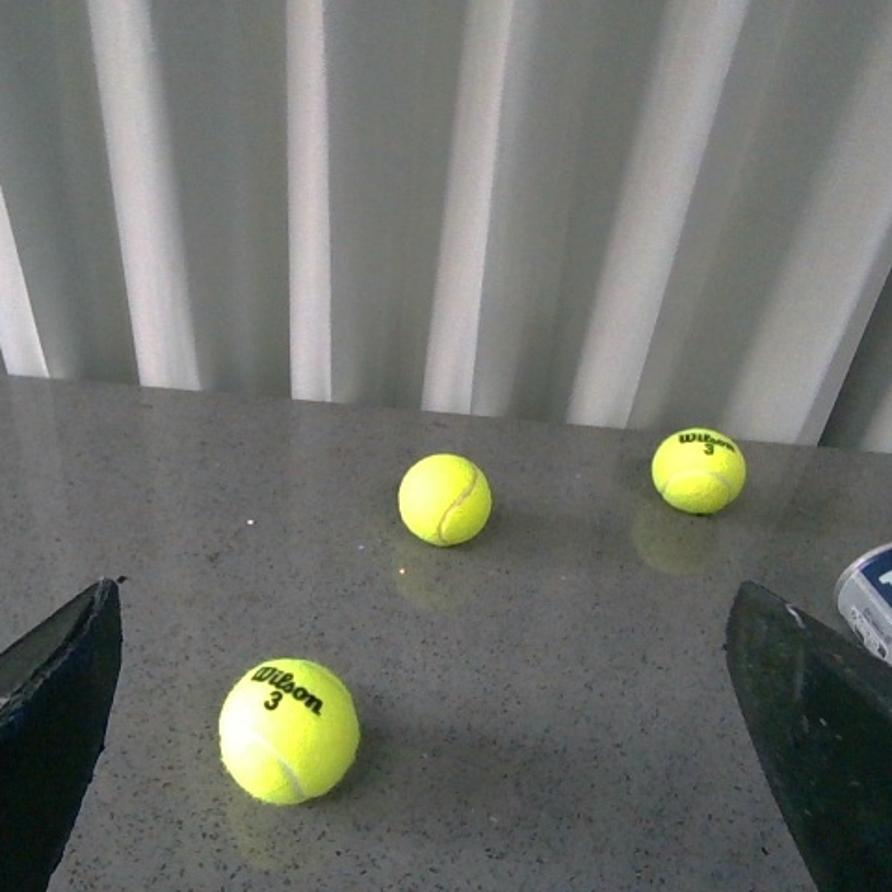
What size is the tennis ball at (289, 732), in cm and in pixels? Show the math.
True size ≈ 6.6 cm
Edge pixels: (289, 658), (289, 803)
Size in the image = 803 - 658 = 145 px
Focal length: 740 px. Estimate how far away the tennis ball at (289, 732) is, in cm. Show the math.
Distance = focal length * true size / size in the image = 740 * 6.6 / 145 = 33.7 cm
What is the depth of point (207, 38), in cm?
58.9
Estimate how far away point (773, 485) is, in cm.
64.7
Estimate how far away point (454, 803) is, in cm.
37.0
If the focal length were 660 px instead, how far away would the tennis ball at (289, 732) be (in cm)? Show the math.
Distance = focal length * true size / size in the image = 660 * 6.6 / 145 = 30.0 cm
